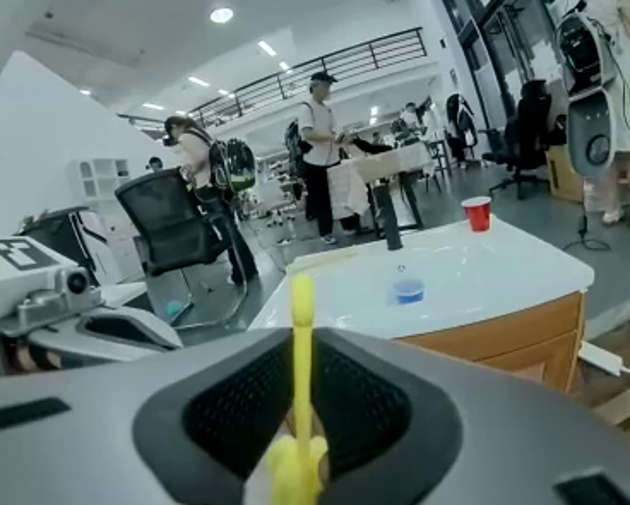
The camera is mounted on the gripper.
Distance between the yellow brush at (302, 389) and the blue cup at (406, 286) please Answer: Just about 455 millimeters.
What's the additional depth of the spot at pixel (487, 276) compared with the yellow brush at (302, 389)? Answer: Estimated 338 millimeters.
Report the depth value at the blue cup at (406, 286). Answer: Depth: 524 millimeters.
Depth reading at the spot at pixel (112, 154)? Answer: Around 3327 millimeters.
